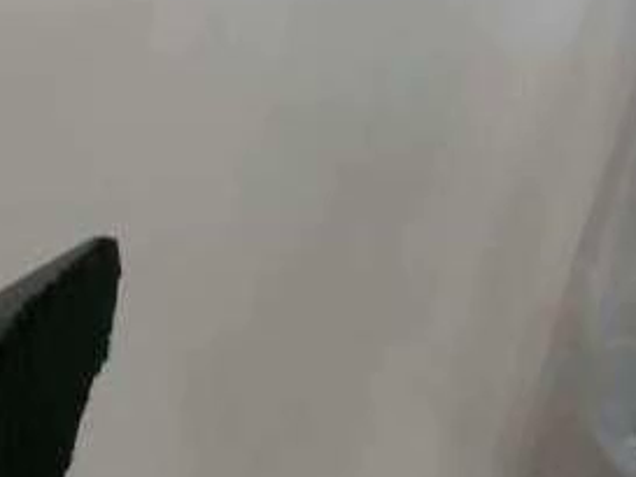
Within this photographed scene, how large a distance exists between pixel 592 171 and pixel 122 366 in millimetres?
330

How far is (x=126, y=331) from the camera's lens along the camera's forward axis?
522 millimetres

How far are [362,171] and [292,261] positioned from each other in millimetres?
66

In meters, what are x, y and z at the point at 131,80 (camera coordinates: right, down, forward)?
(-0.113, -0.073, 0.471)

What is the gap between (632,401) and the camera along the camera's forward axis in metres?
0.463

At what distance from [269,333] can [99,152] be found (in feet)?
0.465

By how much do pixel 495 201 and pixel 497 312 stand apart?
6.1 cm

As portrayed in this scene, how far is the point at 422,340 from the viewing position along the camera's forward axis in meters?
0.515

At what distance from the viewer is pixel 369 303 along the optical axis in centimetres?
50.9

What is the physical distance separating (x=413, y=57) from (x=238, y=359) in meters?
0.195

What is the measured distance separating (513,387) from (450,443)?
0.180ft

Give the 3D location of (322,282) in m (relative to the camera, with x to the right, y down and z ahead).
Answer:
(0.005, 0.022, 0.505)

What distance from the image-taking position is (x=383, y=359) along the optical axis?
52.1 cm

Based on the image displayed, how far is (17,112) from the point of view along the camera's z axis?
48.0 cm

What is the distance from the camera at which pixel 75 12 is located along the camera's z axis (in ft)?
1.511

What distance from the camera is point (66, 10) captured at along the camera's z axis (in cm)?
46.1

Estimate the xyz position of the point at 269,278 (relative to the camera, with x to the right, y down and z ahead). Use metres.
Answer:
(-0.031, 0.020, 0.506)

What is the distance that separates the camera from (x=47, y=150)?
48.7 cm
